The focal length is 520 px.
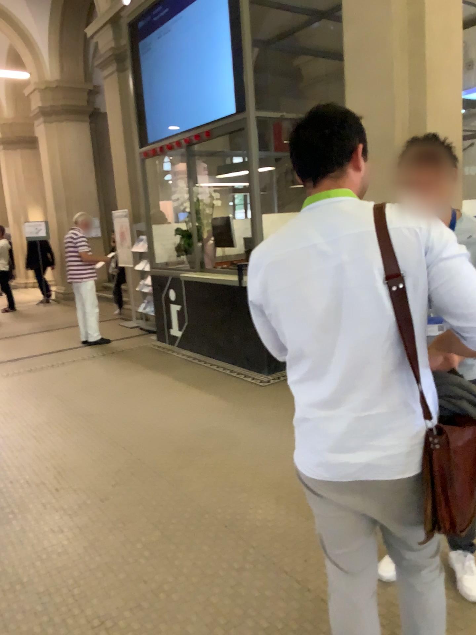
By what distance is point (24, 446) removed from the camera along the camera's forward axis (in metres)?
3.83

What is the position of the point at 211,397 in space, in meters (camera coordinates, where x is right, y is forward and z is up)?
(-0.25, 4.68, -0.73)

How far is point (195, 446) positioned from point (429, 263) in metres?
2.79

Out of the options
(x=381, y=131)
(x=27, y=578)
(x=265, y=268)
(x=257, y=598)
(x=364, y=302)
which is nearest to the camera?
(x=364, y=302)

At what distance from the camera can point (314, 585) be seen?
2.19 m

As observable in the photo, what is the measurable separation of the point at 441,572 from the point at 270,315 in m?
1.12

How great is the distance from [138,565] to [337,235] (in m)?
1.91

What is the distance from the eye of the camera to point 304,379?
1365 millimetres

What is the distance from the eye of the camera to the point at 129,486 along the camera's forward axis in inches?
124

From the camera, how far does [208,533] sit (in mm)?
2621

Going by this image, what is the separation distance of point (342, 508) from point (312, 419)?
27 centimetres

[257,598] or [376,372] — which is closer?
[376,372]

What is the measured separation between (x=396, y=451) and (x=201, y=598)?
4.34ft

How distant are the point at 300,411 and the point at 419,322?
1.33 ft

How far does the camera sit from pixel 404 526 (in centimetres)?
146

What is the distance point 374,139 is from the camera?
4.51 m

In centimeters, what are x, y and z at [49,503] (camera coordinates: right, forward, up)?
(-110, 303, -109)

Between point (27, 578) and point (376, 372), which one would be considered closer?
point (376, 372)

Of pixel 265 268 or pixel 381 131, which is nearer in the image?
pixel 265 268

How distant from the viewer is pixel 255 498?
2.92 metres

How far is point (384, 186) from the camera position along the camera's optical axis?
463cm

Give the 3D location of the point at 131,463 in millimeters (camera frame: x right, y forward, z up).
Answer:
(-713, 3457, -982)

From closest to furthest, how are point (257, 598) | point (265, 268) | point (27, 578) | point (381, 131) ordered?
point (265, 268), point (257, 598), point (27, 578), point (381, 131)
